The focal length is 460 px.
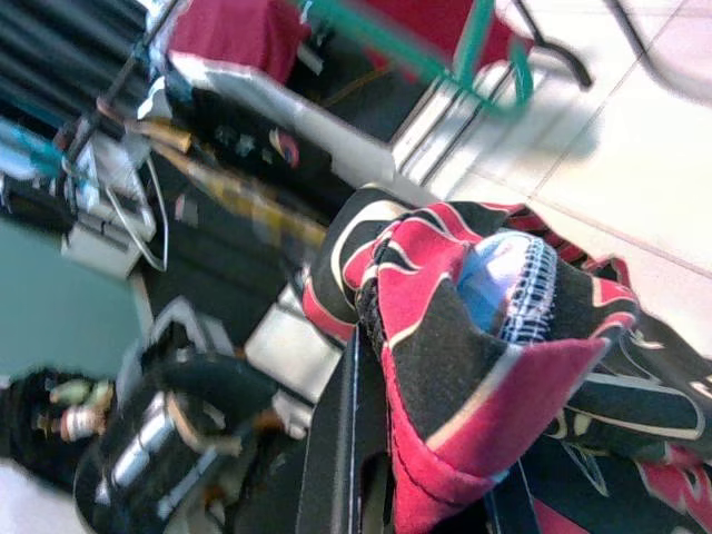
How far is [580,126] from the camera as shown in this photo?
112.0 cm

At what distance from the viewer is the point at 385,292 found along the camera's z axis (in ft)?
0.241

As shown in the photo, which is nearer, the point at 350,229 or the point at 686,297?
the point at 350,229

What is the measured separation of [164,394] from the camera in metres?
0.699

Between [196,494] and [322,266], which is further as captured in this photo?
[196,494]

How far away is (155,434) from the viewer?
0.687 m

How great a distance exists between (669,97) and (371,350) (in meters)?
1.188

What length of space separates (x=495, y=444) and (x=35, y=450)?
1.277 m

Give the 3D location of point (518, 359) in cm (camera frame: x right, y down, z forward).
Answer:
(2.4, 1.4, 6.6)

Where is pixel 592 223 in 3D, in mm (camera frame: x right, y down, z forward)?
(521, -94, 1003)

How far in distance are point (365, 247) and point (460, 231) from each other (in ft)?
0.078

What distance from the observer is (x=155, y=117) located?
87.0 centimetres

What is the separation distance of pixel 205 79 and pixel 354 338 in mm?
878

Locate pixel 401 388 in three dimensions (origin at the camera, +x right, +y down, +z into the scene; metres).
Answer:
(0.006, 0.018, 0.065)

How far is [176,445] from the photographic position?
681 mm

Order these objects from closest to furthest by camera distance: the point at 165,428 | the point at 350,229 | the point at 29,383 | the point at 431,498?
1. the point at 431,498
2. the point at 350,229
3. the point at 165,428
4. the point at 29,383

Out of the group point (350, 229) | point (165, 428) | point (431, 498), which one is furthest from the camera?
point (165, 428)

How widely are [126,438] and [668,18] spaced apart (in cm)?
141.5

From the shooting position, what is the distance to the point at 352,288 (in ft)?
0.357

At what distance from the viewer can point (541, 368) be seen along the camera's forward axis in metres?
0.067

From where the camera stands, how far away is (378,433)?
0.067 m

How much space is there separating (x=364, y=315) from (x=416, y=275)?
0.67 inches

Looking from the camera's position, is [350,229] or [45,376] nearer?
[350,229]
